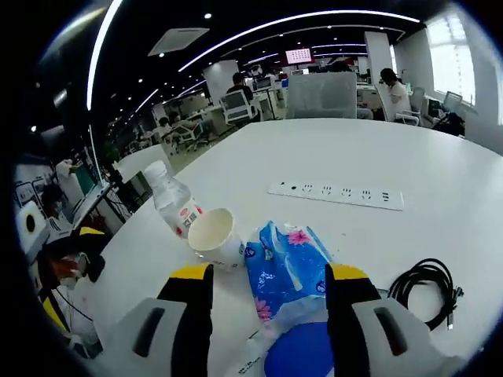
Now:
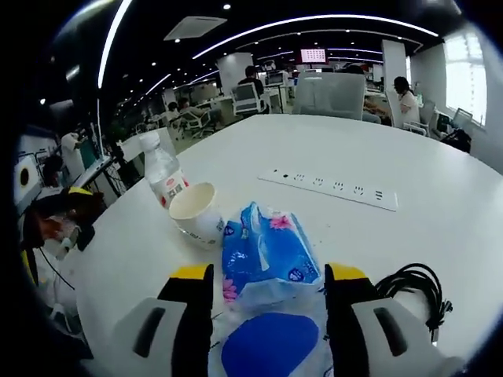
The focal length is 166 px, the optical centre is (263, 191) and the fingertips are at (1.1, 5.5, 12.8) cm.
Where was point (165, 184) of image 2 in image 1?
[179, 215]
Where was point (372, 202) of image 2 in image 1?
[380, 204]
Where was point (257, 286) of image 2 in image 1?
[293, 305]
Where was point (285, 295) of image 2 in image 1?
[316, 307]
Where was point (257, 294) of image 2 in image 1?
[291, 310]
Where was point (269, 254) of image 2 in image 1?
[296, 271]
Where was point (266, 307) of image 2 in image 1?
[299, 320]
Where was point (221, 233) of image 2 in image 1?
[242, 256]
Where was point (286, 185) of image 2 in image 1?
[296, 197]
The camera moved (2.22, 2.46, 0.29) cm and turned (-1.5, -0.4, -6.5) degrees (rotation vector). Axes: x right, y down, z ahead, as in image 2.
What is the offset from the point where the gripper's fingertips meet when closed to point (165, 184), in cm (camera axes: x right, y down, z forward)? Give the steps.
Same point in image 1: (179, 215)
Lens distortion: too large to triangulate
Depth ≈ 21.5 cm
Right of the camera ≈ -14.5 cm
Down from the camera ≈ -1.0 cm
From the fingertips = (right, down, depth) - fingertips = (-14.5, -1.0, 21.5) - (1.1, 5.5, 12.8) = (-15.6, -6.5, 8.7) cm
If I closed now, would that point be between the fingertips? no
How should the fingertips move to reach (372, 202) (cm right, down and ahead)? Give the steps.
Same point in image 1: (380, 204)
Lens distortion: too large to triangulate
Depth ≈ 26.3 cm
Right of the camera ≈ 20.3 cm
Down from the camera ≈ 1.9 cm
From the fingertips = (right, down, depth) - fingertips = (20.3, 1.9, 26.3) - (1.1, 5.5, 12.8) = (19.2, -3.6, 13.5) cm
If I closed now, would that point be between the fingertips? no
